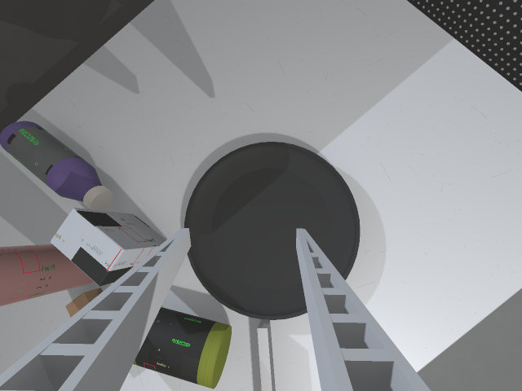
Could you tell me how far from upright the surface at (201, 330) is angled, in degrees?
~29 degrees
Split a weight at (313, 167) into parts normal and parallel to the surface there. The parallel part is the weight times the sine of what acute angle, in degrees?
~24 degrees
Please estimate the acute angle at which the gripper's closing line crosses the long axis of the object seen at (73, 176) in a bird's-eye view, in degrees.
~34 degrees
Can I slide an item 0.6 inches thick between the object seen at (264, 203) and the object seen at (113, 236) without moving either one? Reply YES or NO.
YES
